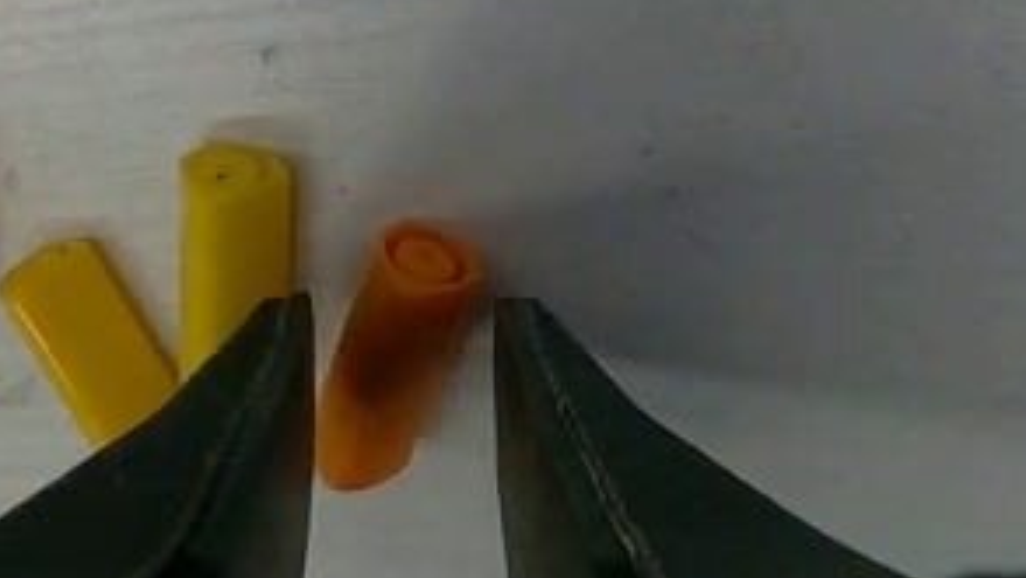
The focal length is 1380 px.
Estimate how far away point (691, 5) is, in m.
0.133
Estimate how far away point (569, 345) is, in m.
0.124
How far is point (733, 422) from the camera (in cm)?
15.2
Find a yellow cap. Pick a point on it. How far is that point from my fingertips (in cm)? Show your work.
Where the fingertips would meet: pixel (400, 261), depth ≈ 14.9 cm
Yellow cap: pixel (85, 334), depth ≈ 16.3 cm
Forward = object depth - fingertip depth = 16.3 - 14.9 = 1.4 cm
Right of the fingertips ≈ -3.7 cm
Down from the fingertips ≈ 1.0 cm
Total distance = sqrt(forward^2 + right^2 + down^2) = sqrt(1.4^2 + (-3.7)^2 + 1.0^2) = 4.1 cm
